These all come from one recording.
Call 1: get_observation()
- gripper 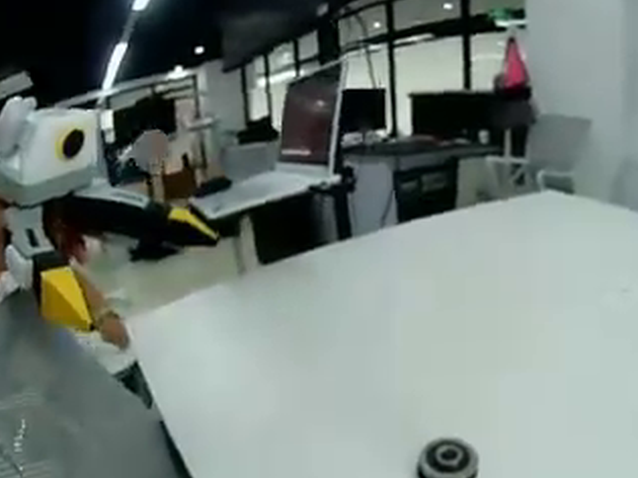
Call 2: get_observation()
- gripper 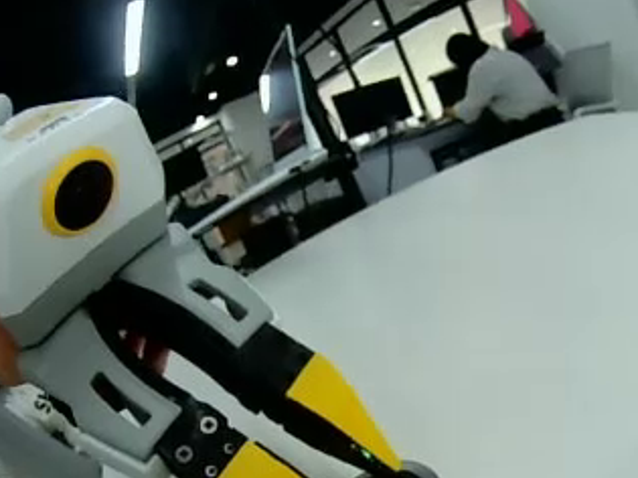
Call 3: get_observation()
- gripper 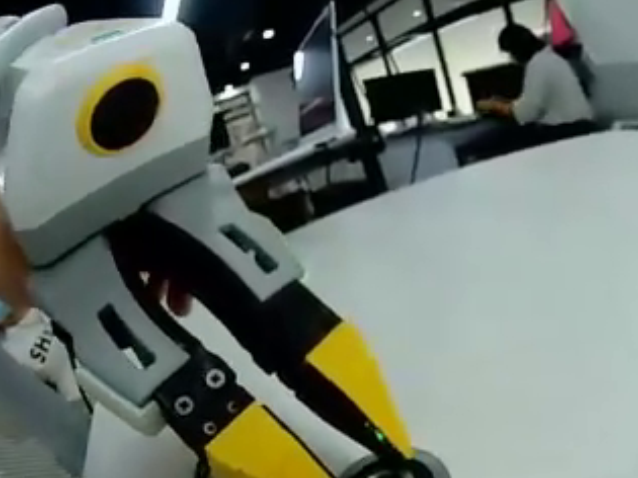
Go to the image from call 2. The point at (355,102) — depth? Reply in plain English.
Roughly 2.67 m.
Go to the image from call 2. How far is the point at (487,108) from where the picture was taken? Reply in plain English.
Roughly 1.90 m.
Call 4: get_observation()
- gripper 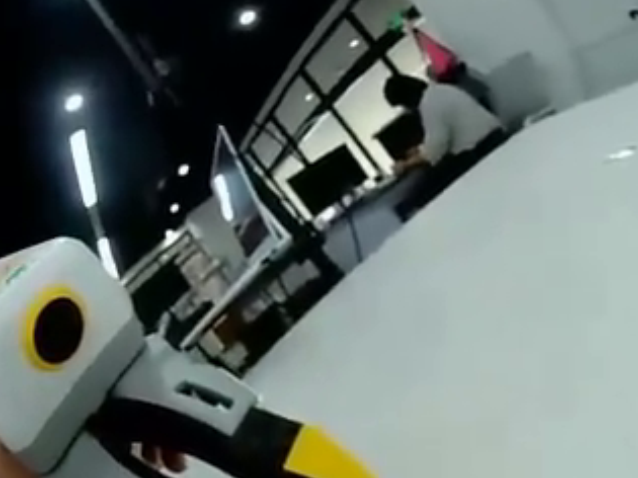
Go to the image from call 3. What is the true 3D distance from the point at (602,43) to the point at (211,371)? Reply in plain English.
Just about 2.57 m.
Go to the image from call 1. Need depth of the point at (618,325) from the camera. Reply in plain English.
About 0.42 m from the camera.
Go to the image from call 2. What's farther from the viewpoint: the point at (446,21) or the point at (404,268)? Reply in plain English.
Farther: the point at (446,21)
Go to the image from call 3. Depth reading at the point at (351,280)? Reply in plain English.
0.36 m or so.
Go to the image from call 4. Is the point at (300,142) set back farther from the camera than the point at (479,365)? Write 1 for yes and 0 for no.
1
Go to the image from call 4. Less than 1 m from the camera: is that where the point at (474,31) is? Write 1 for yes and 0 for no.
0
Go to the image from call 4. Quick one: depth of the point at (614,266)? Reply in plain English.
Roughly 0.21 m.
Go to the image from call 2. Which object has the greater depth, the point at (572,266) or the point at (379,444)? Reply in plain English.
I'd go with the point at (572,266).
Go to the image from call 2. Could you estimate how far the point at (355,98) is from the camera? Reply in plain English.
Roughly 2.67 m.
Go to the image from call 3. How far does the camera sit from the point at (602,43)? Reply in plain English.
Close to 1.83 m.
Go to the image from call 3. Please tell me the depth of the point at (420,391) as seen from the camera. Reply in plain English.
I'd say 0.19 m.
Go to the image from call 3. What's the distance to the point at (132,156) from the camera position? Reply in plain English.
0.12 m.
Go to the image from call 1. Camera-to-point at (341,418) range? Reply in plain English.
It's about 0.34 m away.
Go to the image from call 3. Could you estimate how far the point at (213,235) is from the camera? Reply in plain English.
I'd estimate 0.15 m.
